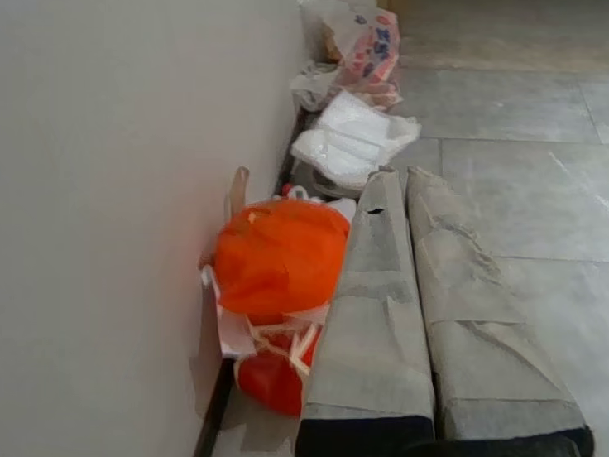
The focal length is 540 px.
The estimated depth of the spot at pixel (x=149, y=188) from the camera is 620 mm.
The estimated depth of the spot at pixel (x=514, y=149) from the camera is 1306 mm.
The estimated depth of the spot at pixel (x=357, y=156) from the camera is 1152 mm.
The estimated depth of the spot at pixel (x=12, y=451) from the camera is 437 mm.
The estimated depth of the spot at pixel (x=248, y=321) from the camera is 743 mm.
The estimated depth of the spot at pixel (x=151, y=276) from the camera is 639 mm.
